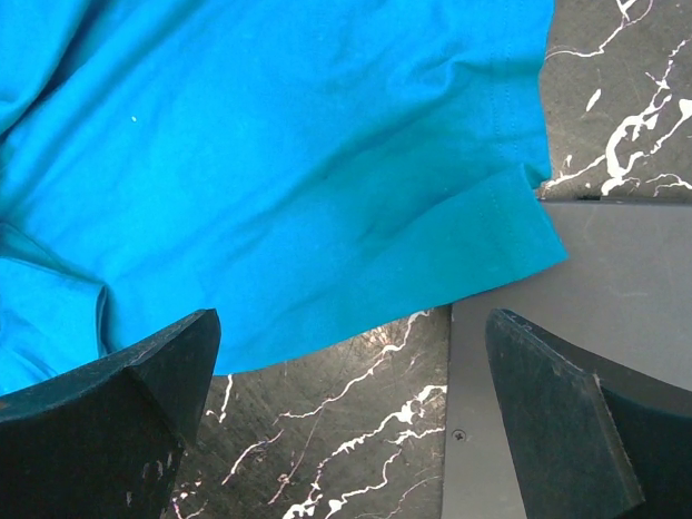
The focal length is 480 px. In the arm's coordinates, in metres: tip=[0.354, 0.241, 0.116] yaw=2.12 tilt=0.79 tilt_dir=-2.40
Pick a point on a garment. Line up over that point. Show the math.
Garment: at (250, 150)
Going straight down, the gripper lands at: (365, 283)
Error right in the image ~ -0.064 m
Error up in the image ~ 0.062 m
Image right, in the arm's axes = (cos(yaw), sin(yaw)) = (cos(2.12), sin(2.12)) = (-0.522, 0.853)
Image up, in the arm's axes = (-sin(yaw), cos(yaw)) = (-0.853, -0.522)
Move = error right * image right + error up * image up = -0.064 * (-0.522, 0.853) + 0.062 * (-0.853, -0.522) = (-0.019, -0.087) m
Goal = tip + move = (0.354, 0.241) + (-0.019, -0.087) = (0.335, 0.154) m
Length of the move = sqrt((-0.019)**2 + (-0.087)**2) = 0.089 m
Lined up already (within 0.02 m)? 0.089 >= 0.02, so no
